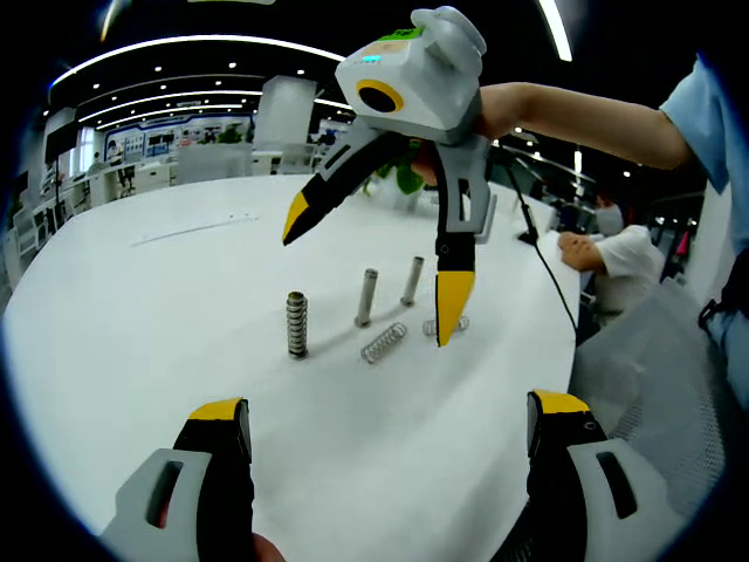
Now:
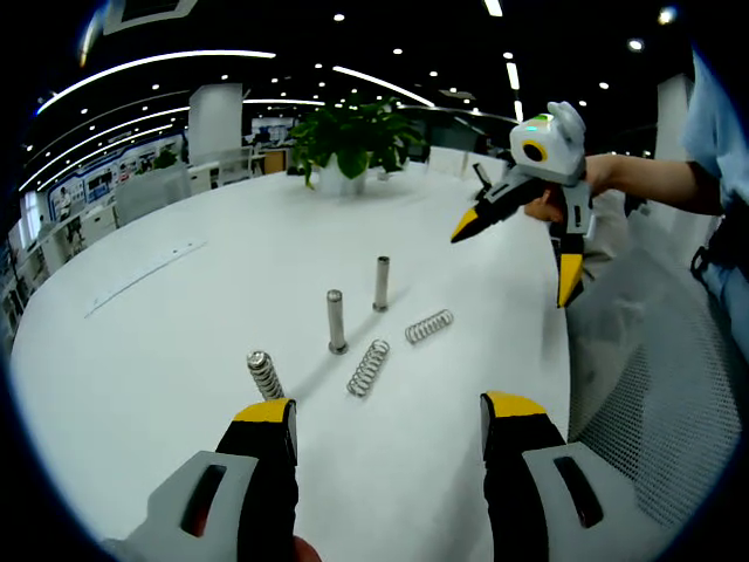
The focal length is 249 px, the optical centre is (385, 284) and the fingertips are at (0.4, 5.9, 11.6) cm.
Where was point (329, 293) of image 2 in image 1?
[367, 271]
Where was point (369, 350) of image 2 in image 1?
[388, 330]
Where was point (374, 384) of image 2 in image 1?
[385, 357]
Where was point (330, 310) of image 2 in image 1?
[365, 287]
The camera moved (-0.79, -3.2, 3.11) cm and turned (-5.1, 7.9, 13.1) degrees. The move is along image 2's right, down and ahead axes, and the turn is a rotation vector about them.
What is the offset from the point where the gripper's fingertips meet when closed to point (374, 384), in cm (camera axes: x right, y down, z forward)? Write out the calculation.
Match in image 1: (385, 357)
Lens distortion: too large to triangulate
Depth by eye ≈ 18.5 cm
Right of the camera ≈ -0.8 cm
Down from the camera ≈ 7.9 cm
Offset = (right, down, depth) - fingertips = (-0.8, 7.9, 18.5) - (0.4, 5.9, 11.6) = (-1.2, 2.0, 6.9) cm
Between the fingers? no
